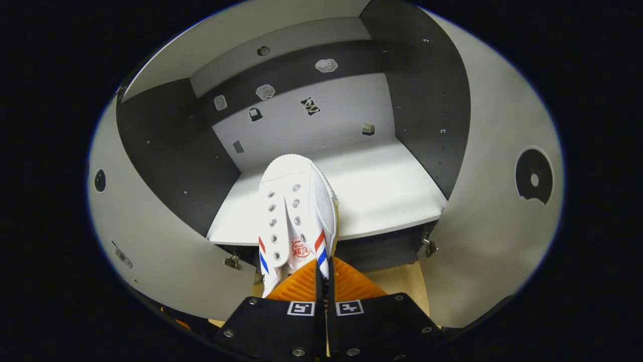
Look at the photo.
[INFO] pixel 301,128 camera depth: 39.2 centimeters.
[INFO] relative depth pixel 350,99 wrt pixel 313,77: 4.4 centimeters.
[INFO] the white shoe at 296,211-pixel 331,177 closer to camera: The white shoe at 296,211.
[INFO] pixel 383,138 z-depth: 41.8 centimeters.
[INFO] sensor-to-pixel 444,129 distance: 17.1 centimeters.
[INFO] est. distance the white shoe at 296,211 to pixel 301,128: 31.8 centimeters.
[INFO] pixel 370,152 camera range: 37.6 centimeters.
